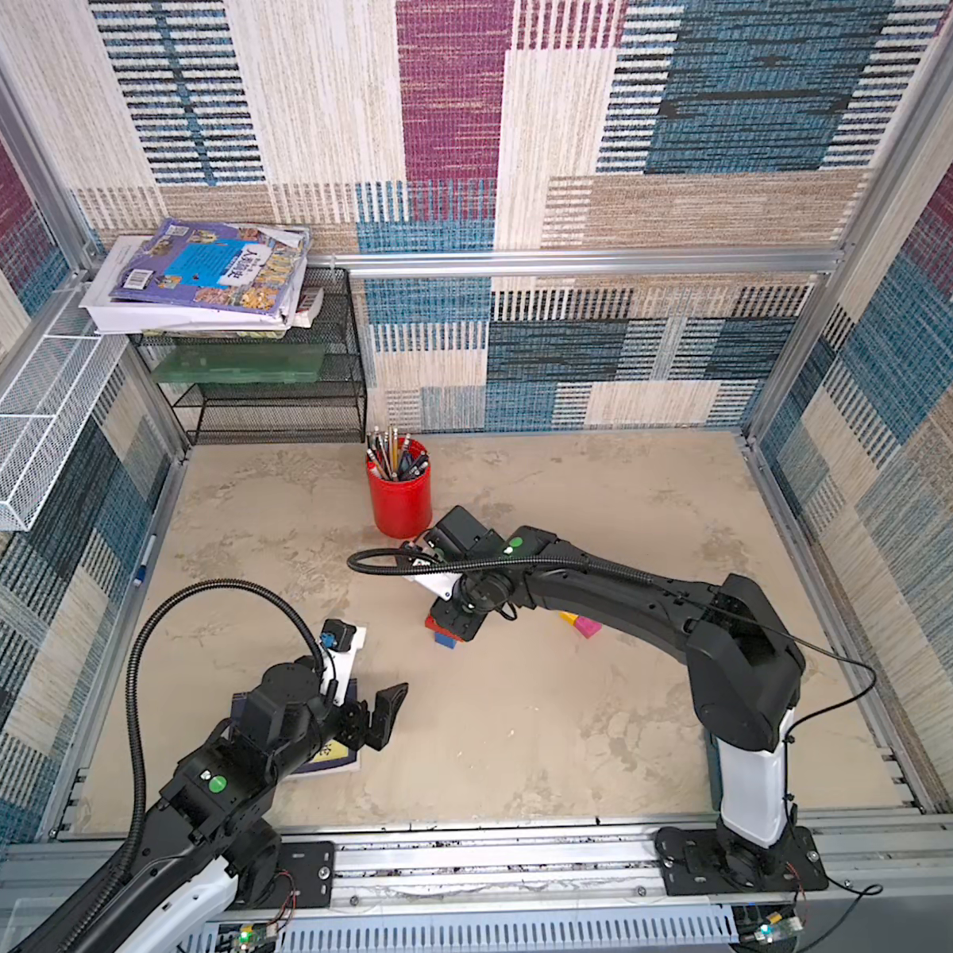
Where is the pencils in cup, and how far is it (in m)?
(391, 456), 1.025 m
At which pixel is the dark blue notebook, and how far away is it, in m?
(335, 753), 0.829 m
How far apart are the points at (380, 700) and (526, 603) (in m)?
0.209
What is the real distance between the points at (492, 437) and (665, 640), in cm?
76.9
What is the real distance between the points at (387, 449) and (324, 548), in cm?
21.4
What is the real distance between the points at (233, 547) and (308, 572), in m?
0.153
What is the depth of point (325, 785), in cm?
82.4
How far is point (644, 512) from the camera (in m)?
1.120
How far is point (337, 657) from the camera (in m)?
0.678
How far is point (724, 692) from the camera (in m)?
0.487
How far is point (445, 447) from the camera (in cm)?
122.0
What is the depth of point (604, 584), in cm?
57.6
